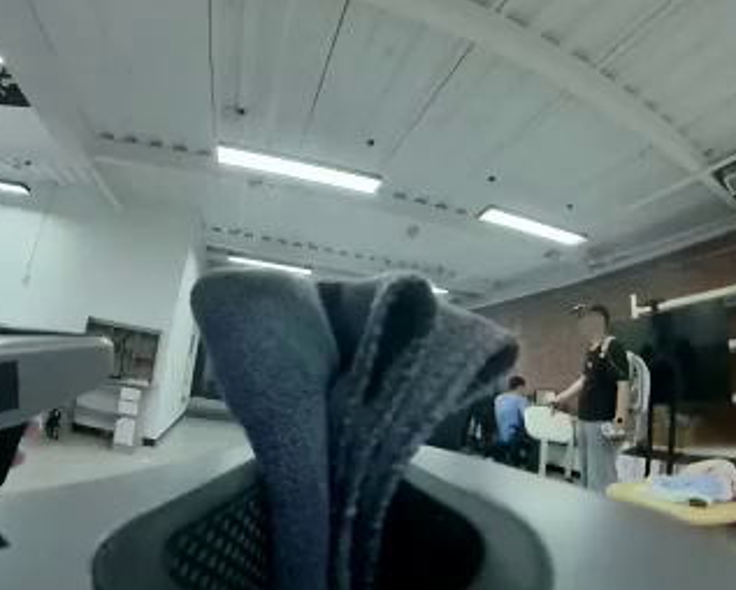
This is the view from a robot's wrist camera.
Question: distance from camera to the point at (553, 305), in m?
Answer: roughly 4.885 m

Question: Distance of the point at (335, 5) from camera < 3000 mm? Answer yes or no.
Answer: yes

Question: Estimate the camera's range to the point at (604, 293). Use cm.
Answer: roughly 408.5 cm

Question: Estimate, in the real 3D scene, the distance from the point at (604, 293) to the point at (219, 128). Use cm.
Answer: roughly 468.9 cm

